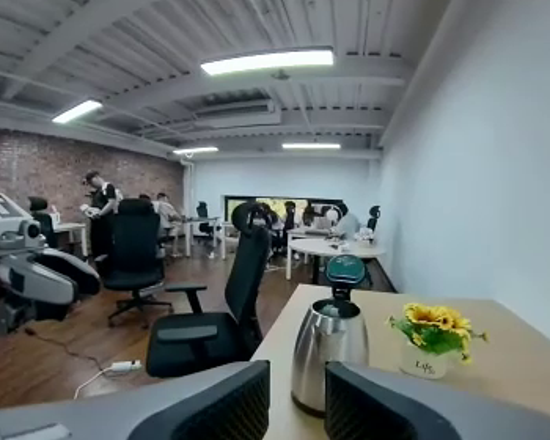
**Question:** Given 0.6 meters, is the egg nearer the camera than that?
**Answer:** No egg visible

**Question:** Checking: how far is pixel [278, 186] from pixel [363, 214]? Report lengths in metres. Roughly is fine.
**Answer:** 2.2

**Question:** Work out whether pixel [233, 33] or the teapot is the more distant one.
**Answer:** pixel [233, 33]

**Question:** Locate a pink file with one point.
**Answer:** No pink file in view

